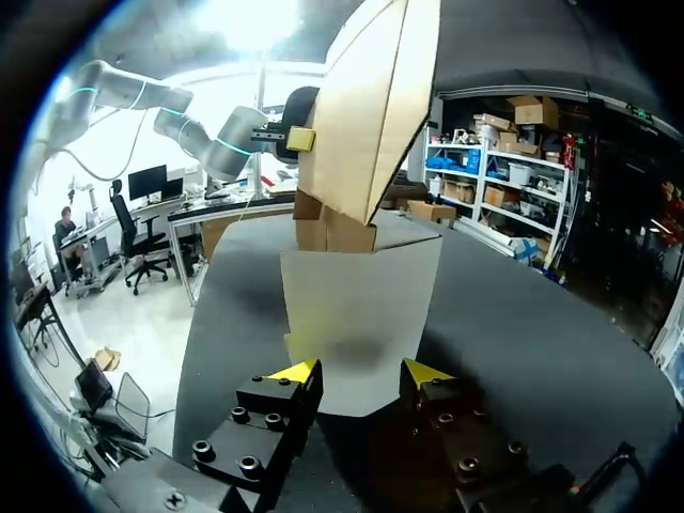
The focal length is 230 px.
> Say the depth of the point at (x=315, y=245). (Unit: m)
0.323 m
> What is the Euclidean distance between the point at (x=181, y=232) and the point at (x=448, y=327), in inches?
115.5 in
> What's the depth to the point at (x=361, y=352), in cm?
12.0 cm
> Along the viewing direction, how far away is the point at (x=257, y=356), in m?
0.199 m
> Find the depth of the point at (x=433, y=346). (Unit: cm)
22.9 cm
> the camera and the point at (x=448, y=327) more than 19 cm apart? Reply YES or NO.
YES
